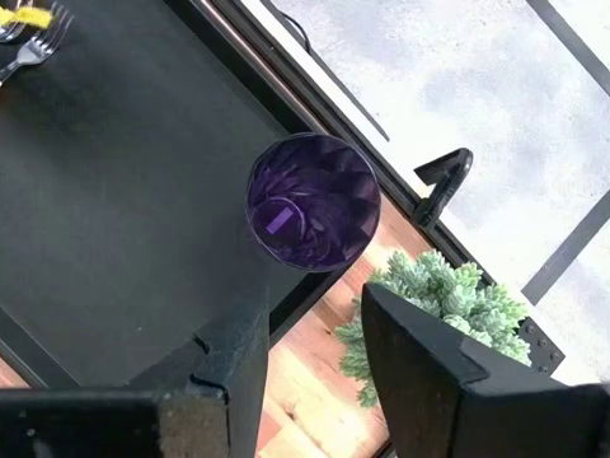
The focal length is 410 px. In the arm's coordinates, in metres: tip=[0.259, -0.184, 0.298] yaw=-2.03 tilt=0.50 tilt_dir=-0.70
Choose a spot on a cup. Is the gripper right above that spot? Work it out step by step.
Cup: at (314, 204)
Where the gripper would land: (253, 287)
Error right in the picture ≈ 0.055 m
Error up in the picture ≈ 0.078 m
Picture right, in the arm's axes = (cos(yaw), sin(yaw)) = (cos(-2.03), sin(-2.03)) = (-0.443, -0.896)
Picture up, in the arm's axes = (-sin(yaw), cos(yaw)) = (0.896, -0.443)
Move = error right * picture right + error up * picture up = 0.055 * (-0.443, -0.896) + 0.078 * (0.896, -0.443) = (0.046, -0.084) m
New position = tip + move = (0.259, -0.184) + (0.046, -0.084) = (0.305, -0.268) m
Distance to move = sqrt(0.046^2 + (-0.084)^2) = 0.096 m
Lined up (within 0.02 m)? 0.096 >= 0.02, so no
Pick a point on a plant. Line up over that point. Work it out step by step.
Plant: at (449, 295)
Where the gripper would land: (253, 287)
Error right in the picture ≈ 0.147 m
Error up in the picture ≈ -0.006 m
Picture right, in the arm's axes = (cos(yaw), sin(yaw)) = (cos(-2.03), sin(-2.03)) = (-0.443, -0.896)
Picture up, in the arm's axes = (-sin(yaw), cos(yaw)) = (0.896, -0.443)
Move = error right * picture right + error up * picture up = 0.147 * (-0.443, -0.896) + (-0.006) * (0.896, -0.443) = (-0.070, -0.129) m
New position = tip + move = (0.259, -0.184) + (-0.070, -0.129) = (0.189, -0.313) m
Distance to move = sqrt((-0.070)^2 + (-0.129)^2) = 0.147 m
Lined up to begin with (within 0.02 m)? 0.147 >= 0.02, so no
